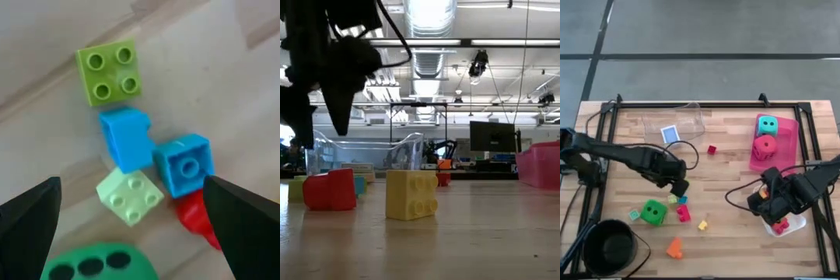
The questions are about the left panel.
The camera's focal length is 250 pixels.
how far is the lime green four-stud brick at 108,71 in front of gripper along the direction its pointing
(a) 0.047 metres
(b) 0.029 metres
(a)
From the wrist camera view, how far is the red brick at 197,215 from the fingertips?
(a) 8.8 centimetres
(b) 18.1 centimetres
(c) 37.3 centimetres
(a)
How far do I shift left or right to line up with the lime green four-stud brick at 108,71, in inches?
0.5 inches to the left.
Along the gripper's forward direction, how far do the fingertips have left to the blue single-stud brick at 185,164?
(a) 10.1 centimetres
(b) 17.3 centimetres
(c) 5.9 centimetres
(c)
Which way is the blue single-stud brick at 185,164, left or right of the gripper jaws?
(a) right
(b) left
(a)
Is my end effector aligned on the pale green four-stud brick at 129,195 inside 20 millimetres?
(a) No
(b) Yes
(a)
